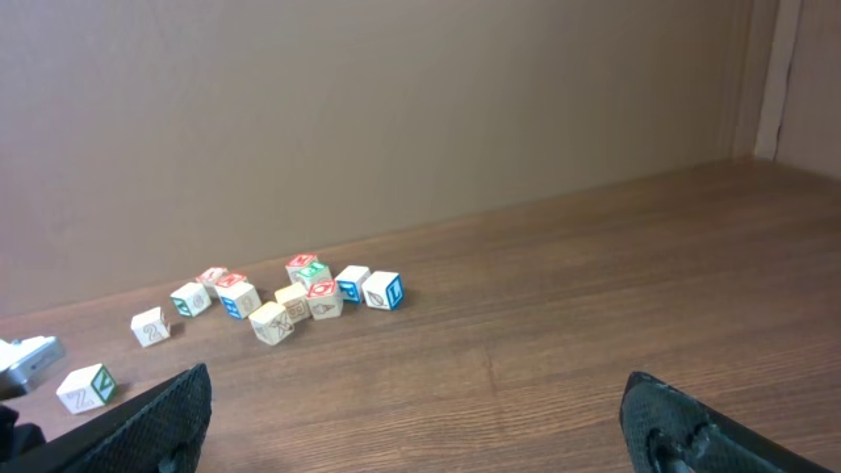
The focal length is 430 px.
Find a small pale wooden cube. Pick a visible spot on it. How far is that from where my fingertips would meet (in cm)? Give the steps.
Where the fingertips would meet: pixel (415, 391), depth ≈ 9.5 cm
Small pale wooden cube: pixel (86, 392), depth ≈ 39.7 cm
Ahead = object depth − fingertip depth = 39.7 − 9.5 = 30.2 cm
Right of the fingertips ≈ -31.1 cm
Down from the fingertips ≈ 11.3 cm
Total distance = √(ahead² + right² + down²) = √(30.2² + (-31.1)² + 11.3²) = 44.8 cm
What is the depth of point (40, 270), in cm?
61.8
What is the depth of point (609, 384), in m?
0.312
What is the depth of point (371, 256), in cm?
57.7
